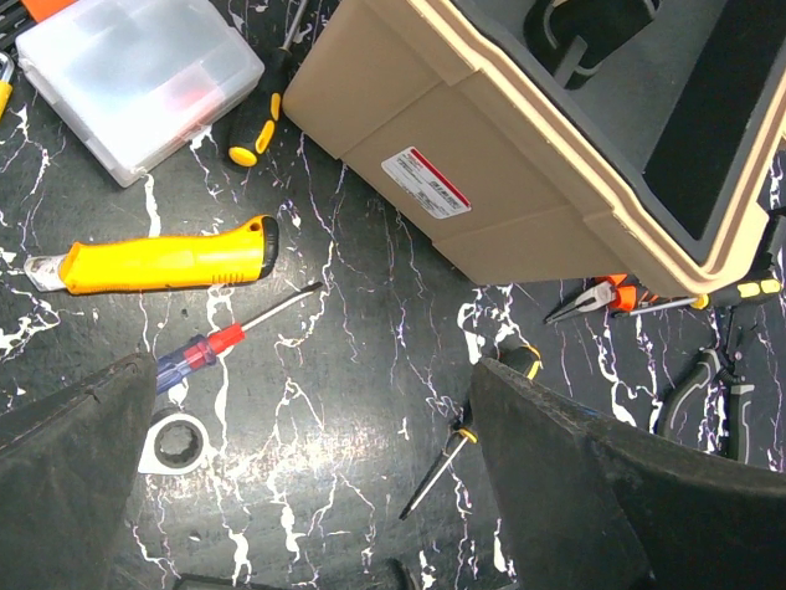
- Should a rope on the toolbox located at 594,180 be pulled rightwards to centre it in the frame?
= no
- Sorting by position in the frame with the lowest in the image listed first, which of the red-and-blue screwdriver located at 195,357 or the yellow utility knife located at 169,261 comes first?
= the red-and-blue screwdriver
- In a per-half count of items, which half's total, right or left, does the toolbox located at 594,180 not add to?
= left
